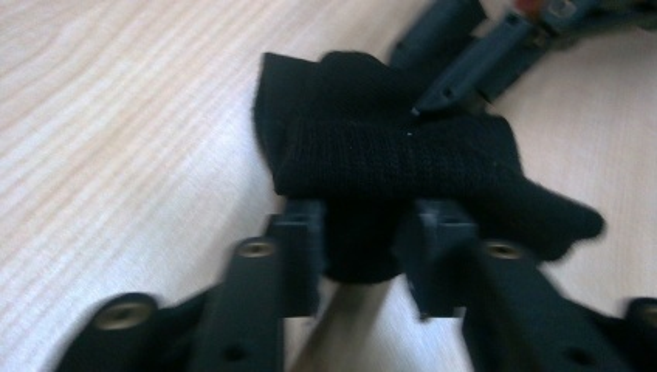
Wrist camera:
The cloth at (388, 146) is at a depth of 8.0 centimeters.
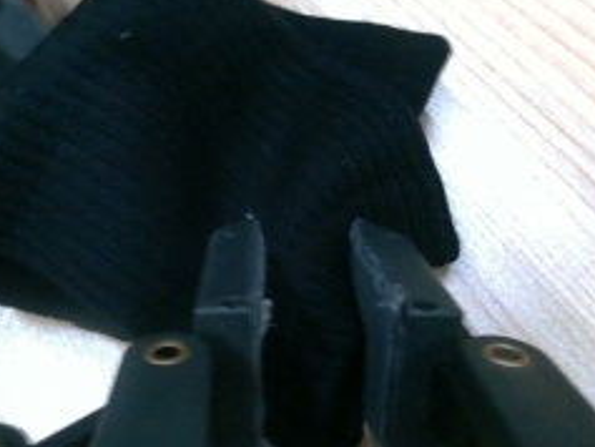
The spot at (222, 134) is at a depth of 10.0 centimeters.
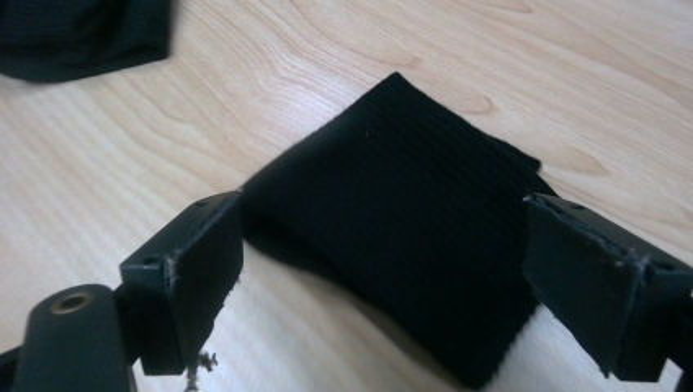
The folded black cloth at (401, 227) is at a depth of 13.6 centimeters.
